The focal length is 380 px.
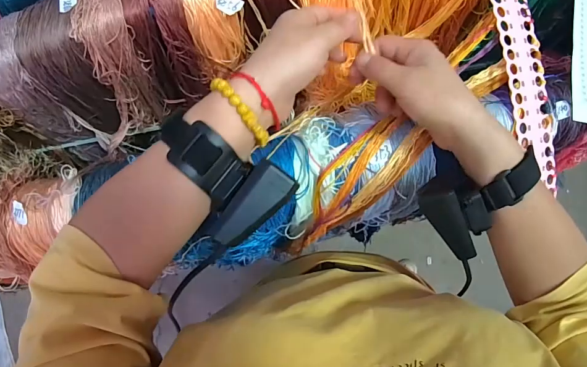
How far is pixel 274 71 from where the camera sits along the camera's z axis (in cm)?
25.5

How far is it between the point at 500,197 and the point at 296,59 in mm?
185

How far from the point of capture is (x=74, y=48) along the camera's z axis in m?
0.31

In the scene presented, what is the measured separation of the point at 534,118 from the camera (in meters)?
0.35

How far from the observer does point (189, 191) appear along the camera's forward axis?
251 millimetres

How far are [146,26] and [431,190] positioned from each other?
29.2cm

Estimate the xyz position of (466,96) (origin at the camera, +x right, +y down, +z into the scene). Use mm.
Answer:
(128, -62, 255)

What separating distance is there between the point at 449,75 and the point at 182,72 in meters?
0.26

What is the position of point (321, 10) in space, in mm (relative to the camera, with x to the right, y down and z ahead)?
(24, -143, 293)

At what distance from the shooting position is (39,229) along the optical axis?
310 mm

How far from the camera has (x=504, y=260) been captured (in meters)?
0.28

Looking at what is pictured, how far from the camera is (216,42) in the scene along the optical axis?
0.35 meters

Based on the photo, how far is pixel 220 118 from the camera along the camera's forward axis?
0.824 ft

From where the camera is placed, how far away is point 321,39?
0.26m

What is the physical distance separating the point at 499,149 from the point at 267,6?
0.24 metres

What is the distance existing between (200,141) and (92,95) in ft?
0.71

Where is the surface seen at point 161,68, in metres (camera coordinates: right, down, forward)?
(-0.147, -0.126, 0.394)
